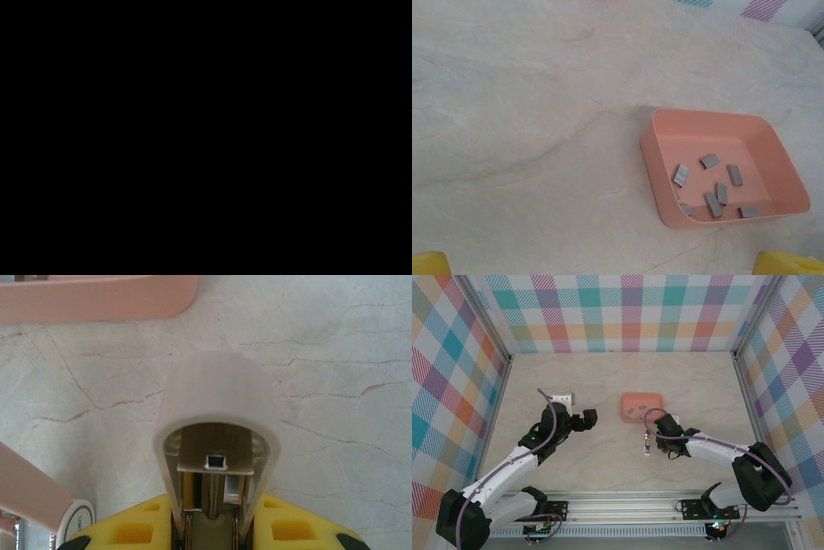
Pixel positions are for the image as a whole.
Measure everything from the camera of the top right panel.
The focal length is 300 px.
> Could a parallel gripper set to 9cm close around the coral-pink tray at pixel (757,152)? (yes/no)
No.
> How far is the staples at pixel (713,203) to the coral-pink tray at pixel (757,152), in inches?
4.6in.
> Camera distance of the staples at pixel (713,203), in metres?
0.338m.
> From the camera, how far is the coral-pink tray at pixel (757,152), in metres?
0.399m.
